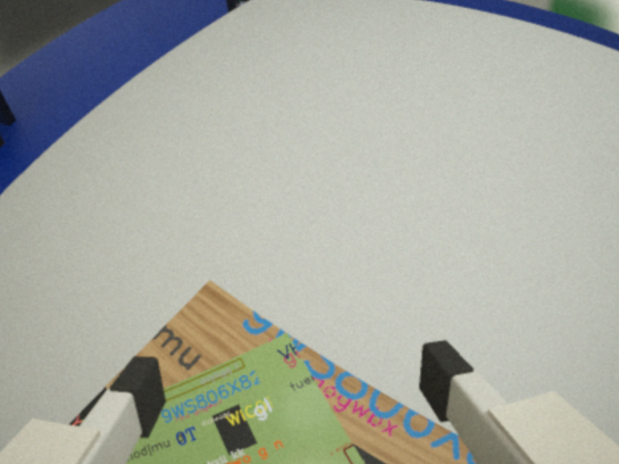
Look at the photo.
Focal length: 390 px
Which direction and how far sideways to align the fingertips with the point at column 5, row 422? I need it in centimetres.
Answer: 19.0 centimetres left.
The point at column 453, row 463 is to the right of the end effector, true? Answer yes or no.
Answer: Yes.
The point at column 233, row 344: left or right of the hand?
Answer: Left.
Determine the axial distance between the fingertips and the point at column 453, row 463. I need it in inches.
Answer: Approx. 1.8 inches.
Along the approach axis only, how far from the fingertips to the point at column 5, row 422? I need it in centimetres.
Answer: Approx. 7.7 centimetres.
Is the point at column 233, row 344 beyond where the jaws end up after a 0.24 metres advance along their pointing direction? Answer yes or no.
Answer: No.
